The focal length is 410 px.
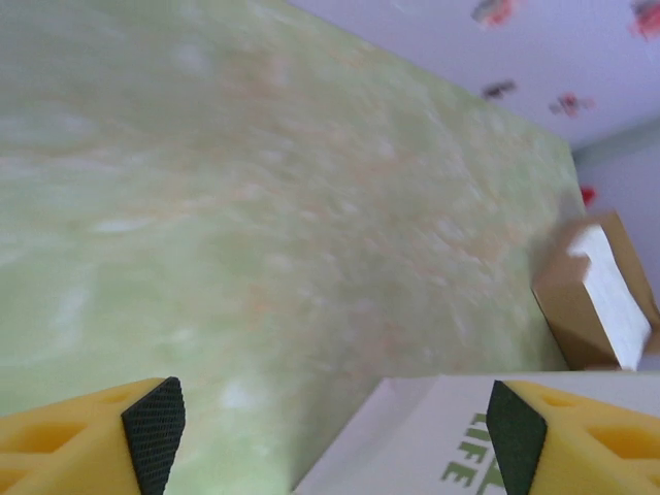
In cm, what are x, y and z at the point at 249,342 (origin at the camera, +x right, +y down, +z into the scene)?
(-5.0, 5.9, 25.0)

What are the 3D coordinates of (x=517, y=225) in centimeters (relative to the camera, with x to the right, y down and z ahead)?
(23.2, -2.7, 50.0)

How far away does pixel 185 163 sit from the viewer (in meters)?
0.251

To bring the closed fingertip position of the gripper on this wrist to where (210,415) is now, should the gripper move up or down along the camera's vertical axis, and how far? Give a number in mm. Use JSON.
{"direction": "down", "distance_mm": 64}

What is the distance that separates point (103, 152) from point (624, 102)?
2.199 feet

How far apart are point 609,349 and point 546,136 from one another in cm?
33.8

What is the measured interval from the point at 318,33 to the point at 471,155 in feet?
0.741

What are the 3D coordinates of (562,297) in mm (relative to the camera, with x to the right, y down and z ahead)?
(269, 58, 465)

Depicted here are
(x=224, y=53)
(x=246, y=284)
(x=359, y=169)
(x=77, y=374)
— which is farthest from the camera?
(x=359, y=169)

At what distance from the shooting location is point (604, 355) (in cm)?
45.8

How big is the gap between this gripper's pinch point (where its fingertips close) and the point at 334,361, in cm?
19.7

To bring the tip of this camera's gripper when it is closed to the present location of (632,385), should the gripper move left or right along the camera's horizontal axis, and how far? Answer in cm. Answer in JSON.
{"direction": "right", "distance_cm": 14.0}

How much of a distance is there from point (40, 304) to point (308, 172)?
7.53 inches

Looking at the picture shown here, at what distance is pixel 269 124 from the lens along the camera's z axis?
0.982ft

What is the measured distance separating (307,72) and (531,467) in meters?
0.326

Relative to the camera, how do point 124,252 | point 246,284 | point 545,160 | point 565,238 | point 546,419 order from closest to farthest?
1. point 546,419
2. point 124,252
3. point 246,284
4. point 565,238
5. point 545,160

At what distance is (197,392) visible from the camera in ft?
0.736

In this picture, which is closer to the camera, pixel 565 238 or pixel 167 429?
pixel 167 429

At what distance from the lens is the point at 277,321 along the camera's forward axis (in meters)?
0.266

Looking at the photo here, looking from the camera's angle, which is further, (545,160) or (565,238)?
(545,160)

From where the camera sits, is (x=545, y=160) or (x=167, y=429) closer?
(x=167, y=429)

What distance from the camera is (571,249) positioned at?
0.527m

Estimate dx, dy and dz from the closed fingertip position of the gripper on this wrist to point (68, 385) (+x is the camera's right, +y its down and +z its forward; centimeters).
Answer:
(-12.4, 3.5, 9.4)

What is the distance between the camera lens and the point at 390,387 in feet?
0.989

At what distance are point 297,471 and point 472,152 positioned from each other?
0.386 metres

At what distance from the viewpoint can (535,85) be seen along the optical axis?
0.507 meters

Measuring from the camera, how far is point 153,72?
0.826ft
